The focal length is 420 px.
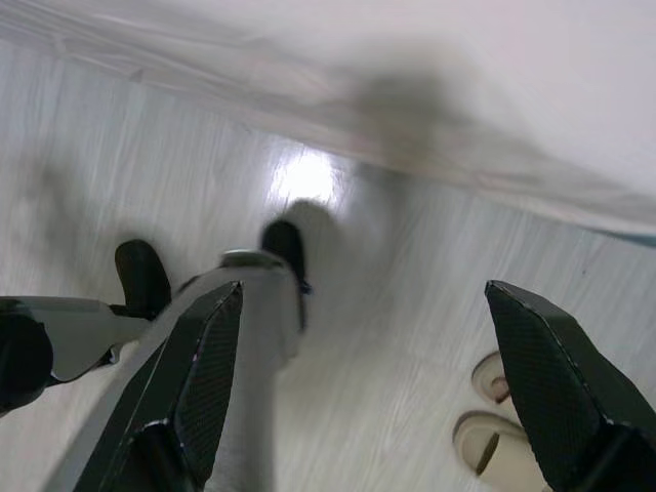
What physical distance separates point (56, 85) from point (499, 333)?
73.7 cm

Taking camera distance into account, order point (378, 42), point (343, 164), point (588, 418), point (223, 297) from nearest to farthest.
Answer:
point (588, 418) < point (223, 297) < point (378, 42) < point (343, 164)

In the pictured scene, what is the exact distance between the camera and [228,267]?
1.388 feet

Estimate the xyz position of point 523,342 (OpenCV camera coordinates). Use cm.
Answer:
(4.3, 2.3, 9.2)

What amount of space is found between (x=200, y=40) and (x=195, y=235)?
0.427 m

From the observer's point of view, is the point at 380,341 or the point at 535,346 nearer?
the point at 535,346

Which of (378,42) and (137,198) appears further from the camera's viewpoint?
(137,198)

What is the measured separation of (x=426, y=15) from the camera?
179 millimetres

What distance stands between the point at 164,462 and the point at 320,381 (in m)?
0.651

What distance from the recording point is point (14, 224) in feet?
2.182

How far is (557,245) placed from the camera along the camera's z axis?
2.034ft

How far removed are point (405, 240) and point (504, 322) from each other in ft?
1.766

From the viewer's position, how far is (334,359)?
68.0 cm

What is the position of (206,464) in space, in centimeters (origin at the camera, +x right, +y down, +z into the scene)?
(-2.4, 4.4, 8.0)

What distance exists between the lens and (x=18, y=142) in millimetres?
646

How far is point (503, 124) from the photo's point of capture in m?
0.217

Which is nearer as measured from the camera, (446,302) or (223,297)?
(223,297)

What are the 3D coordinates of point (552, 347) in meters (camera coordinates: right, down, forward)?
(0.043, 0.021, 0.079)

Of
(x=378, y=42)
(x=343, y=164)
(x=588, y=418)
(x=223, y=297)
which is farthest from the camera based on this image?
(x=343, y=164)

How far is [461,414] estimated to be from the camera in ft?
2.220

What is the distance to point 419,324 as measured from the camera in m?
0.658

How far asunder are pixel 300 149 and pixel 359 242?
16.6cm

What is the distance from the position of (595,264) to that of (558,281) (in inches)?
2.34
